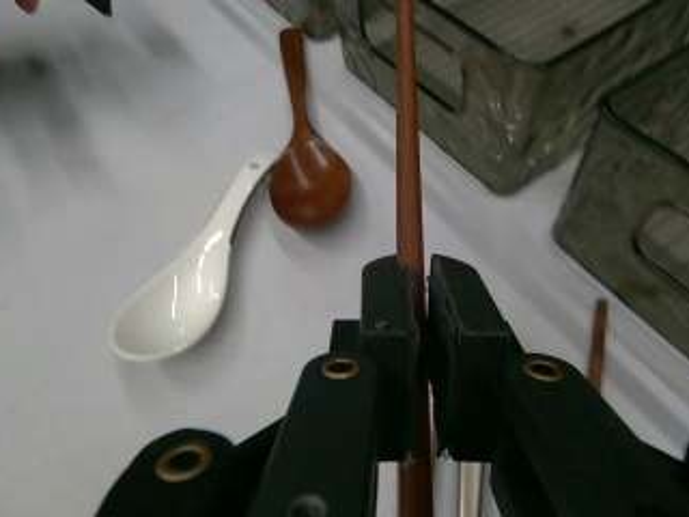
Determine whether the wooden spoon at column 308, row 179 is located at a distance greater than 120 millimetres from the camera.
Yes
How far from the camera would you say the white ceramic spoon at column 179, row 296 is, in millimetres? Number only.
213
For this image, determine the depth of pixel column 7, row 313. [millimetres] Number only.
238
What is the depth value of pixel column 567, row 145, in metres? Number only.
0.226
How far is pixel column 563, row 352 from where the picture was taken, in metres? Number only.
0.186
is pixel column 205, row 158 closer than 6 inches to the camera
No
